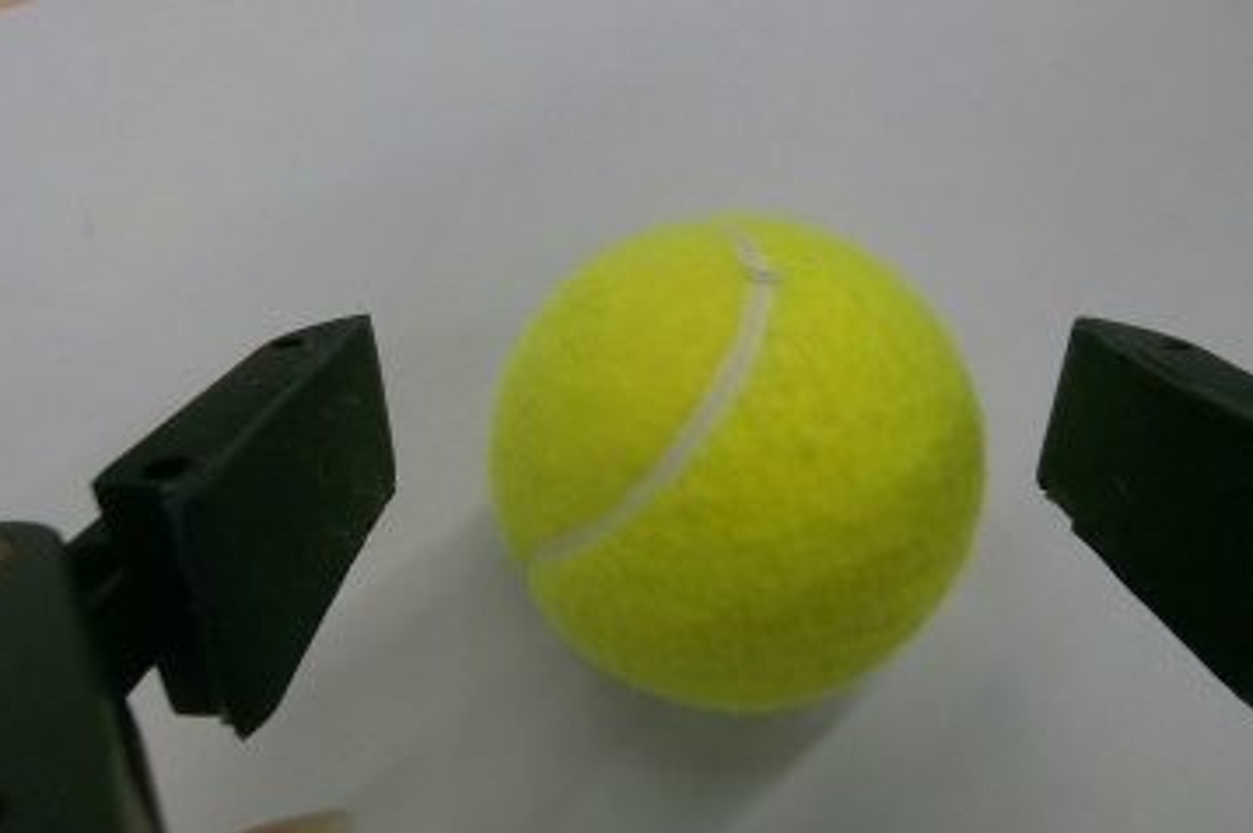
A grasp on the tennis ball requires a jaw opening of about 6 centimeters.
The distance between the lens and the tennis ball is 8 centimeters.
